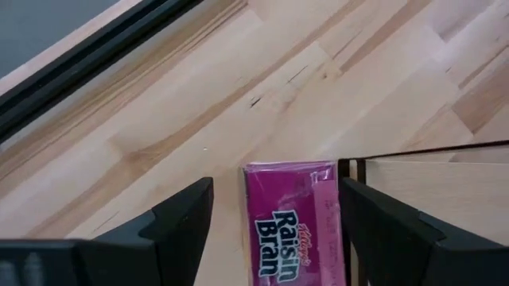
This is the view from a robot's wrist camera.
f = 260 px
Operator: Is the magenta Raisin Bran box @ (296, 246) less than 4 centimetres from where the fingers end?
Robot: yes
